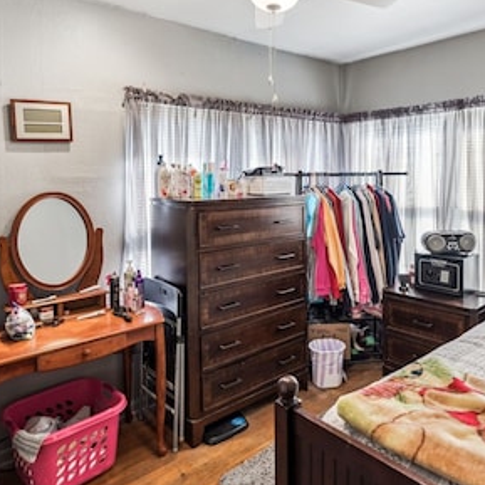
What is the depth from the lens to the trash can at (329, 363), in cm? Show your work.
Edge pixels: (326, 337), (326, 389)
Real size parallel to the image plane ≈ 35.9 cm
Size in pixels = 389 - 337 = 52 px
Focal length ≈ 420 px
Depth = focal length · real size / size in pixels = 420 · 35.9 / 52 = 290.0 cm
